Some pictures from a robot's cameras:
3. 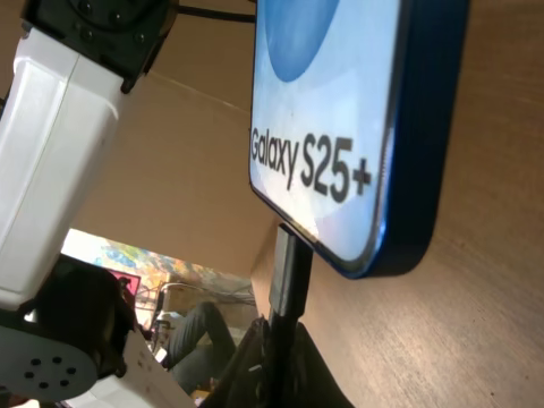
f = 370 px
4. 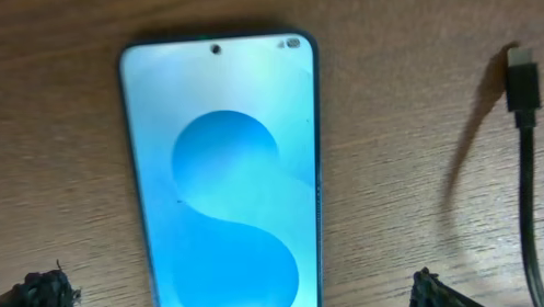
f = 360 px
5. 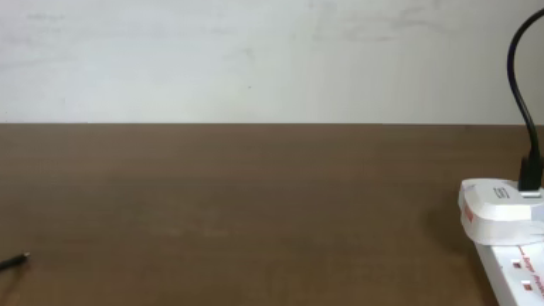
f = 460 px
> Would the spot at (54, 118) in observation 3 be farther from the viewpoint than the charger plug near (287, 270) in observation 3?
yes
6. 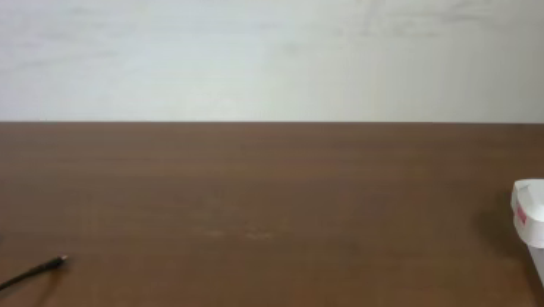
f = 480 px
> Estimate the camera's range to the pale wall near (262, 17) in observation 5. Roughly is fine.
Seen from the camera, the pale wall near (262, 17) in observation 5 lies at a depth of 23 inches.
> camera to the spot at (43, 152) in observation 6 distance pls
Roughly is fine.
The z-distance from the camera to the spot at (43, 152) in observation 6 is 24 inches.
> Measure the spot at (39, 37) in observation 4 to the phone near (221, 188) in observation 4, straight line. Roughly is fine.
From the spot at (39, 37) in observation 4 to the phone near (221, 188) in observation 4 it is 4 inches.
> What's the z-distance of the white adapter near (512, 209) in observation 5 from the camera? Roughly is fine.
Measured from the camera, the white adapter near (512, 209) in observation 5 is 13 inches away.
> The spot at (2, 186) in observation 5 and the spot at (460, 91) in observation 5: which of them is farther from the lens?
Of the spot at (2, 186) in observation 5 and the spot at (460, 91) in observation 5, the camera is farther from the spot at (460, 91) in observation 5.
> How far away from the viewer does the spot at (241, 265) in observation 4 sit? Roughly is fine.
Judging by eye, the spot at (241, 265) in observation 4 is 6 inches from the camera.
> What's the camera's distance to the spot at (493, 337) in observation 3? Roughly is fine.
From where the picture was taken, the spot at (493, 337) in observation 3 is about 12 inches away.
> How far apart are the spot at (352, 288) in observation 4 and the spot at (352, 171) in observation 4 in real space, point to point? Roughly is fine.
Between the spot at (352, 288) in observation 4 and the spot at (352, 171) in observation 4, the distance is 2 inches.
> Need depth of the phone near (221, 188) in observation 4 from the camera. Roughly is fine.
From the lens, the phone near (221, 188) in observation 4 is about 6 inches away.
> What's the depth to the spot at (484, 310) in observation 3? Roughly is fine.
Seen from the camera, the spot at (484, 310) in observation 3 lies at a depth of 13 inches.
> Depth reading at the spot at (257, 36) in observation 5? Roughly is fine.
The spot at (257, 36) in observation 5 is at a depth of 23 inches.
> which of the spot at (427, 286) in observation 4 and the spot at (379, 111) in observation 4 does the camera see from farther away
Checking the spot at (427, 286) in observation 4 against the spot at (379, 111) in observation 4, the farther from the camera turns out to be the spot at (379, 111) in observation 4.
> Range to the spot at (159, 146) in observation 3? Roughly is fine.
Relative to the camera, the spot at (159, 146) in observation 3 sits at a depth of 31 inches.
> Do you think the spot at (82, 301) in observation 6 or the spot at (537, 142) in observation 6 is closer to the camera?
Measured from the camera, the closer of the spot at (82, 301) in observation 6 and the spot at (537, 142) in observation 6 is the spot at (82, 301) in observation 6.
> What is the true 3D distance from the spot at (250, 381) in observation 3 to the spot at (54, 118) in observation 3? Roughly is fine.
The vector from the spot at (250, 381) in observation 3 to the spot at (54, 118) in observation 3 has a length of 8 inches.
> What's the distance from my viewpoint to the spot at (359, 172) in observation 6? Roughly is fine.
The spot at (359, 172) in observation 6 sits 20 inches from the camera.
